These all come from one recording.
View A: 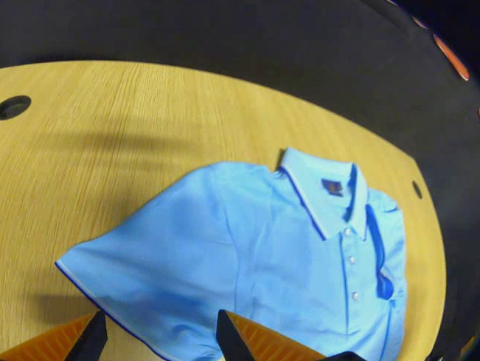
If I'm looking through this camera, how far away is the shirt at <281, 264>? 20.9 cm.
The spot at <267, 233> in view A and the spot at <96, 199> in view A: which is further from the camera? The spot at <267, 233> in view A.
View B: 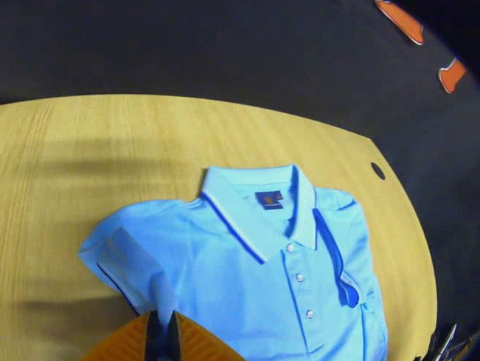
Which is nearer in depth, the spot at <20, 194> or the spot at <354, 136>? The spot at <20, 194>.
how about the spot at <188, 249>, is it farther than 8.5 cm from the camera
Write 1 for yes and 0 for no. 1
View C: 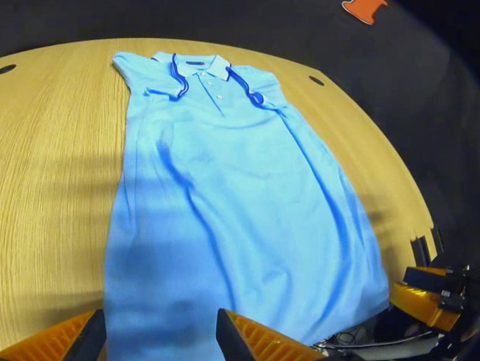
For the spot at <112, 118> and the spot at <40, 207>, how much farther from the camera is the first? 10.9 cm.
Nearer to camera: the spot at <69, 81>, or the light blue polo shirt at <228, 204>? The light blue polo shirt at <228, 204>.
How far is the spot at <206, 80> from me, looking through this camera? 40.7 cm.
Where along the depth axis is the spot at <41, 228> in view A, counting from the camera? 13.8 cm.
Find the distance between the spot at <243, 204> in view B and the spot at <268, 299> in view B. 12.1 cm.
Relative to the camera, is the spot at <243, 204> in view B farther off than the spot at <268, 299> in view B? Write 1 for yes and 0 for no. 1
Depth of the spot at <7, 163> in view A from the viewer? 15.2 cm.
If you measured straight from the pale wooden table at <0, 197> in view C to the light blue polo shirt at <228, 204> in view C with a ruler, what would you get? 24.7 cm.
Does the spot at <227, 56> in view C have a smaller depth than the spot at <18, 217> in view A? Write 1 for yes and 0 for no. 0
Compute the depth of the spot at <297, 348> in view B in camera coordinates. 18.6 cm.
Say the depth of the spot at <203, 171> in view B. 28.6 cm.
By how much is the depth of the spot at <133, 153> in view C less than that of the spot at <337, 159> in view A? 13.5 cm.
